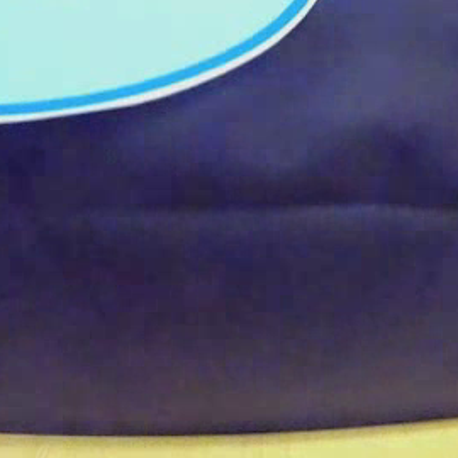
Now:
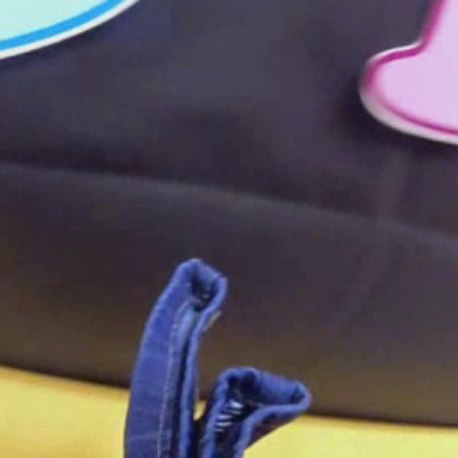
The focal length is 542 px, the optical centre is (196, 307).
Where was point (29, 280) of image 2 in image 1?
[197, 335]
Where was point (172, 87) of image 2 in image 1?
[343, 108]
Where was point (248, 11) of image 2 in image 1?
[404, 23]
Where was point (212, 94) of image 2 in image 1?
[383, 111]
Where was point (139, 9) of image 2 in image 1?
[300, 27]
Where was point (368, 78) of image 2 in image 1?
out of view
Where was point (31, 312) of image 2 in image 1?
[197, 369]
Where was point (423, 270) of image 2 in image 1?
out of view
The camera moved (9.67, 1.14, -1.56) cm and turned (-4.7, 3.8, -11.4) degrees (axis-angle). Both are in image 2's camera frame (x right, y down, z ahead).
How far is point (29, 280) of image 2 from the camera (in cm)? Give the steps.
In image 1: (197, 335)
Lens distortion: too large to triangulate
Depth ≈ 38.2 cm
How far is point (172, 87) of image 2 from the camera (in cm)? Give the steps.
In image 1: (343, 108)
Lens distortion: too large to triangulate
Depth ≈ 26.9 cm
